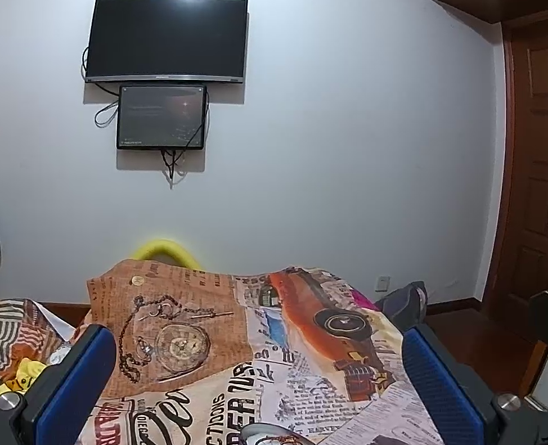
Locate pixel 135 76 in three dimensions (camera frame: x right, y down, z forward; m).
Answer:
(-0.605, -0.650, 1.344)

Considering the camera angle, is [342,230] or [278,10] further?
[342,230]

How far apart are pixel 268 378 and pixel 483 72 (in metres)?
2.295

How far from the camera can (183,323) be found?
0.779 m

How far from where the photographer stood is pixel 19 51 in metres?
1.218

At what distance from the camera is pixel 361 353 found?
2.551 ft

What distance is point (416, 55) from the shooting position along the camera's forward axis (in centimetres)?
171.6

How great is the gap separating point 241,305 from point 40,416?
2.735ft

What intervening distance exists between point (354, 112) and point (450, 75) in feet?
2.476

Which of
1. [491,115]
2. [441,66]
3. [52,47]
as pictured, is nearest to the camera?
[52,47]

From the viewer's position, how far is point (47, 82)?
130.0cm

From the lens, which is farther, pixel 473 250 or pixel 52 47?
pixel 473 250

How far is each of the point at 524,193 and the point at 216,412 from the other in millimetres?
2146

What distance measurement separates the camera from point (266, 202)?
5.524ft

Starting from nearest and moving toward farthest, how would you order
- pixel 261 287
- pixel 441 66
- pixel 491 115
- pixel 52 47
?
pixel 261 287
pixel 52 47
pixel 441 66
pixel 491 115

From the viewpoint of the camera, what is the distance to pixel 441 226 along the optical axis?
1976 millimetres

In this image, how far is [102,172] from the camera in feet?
4.797

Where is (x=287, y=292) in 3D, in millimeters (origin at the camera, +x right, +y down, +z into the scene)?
(40, 205, 1008)

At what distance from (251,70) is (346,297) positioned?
114.4 cm

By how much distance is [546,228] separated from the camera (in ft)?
5.121

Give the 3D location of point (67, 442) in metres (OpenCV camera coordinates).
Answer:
(-0.057, 0.062, 0.069)

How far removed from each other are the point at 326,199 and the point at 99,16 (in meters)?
1.439

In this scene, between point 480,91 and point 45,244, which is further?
point 480,91
